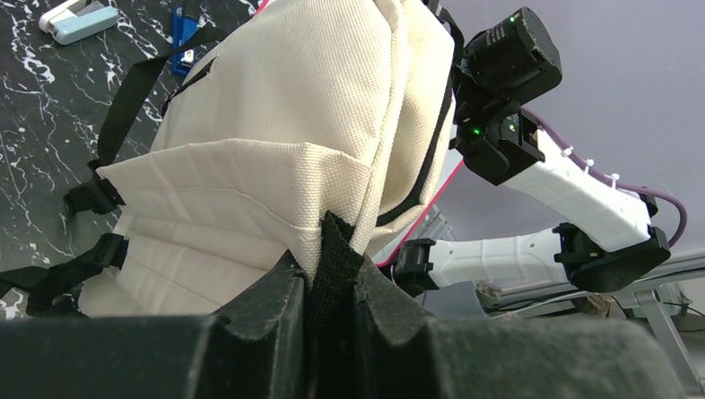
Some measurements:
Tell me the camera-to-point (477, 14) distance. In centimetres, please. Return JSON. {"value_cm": 71.9}
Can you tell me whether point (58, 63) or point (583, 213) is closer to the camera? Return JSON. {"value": "point (583, 213)"}
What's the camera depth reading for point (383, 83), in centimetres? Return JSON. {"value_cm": 13.4}
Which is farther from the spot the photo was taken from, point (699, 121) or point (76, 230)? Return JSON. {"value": "point (699, 121)"}
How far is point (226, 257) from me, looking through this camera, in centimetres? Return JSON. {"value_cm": 18.0}
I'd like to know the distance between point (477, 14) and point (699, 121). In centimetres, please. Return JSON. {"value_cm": 39.2}
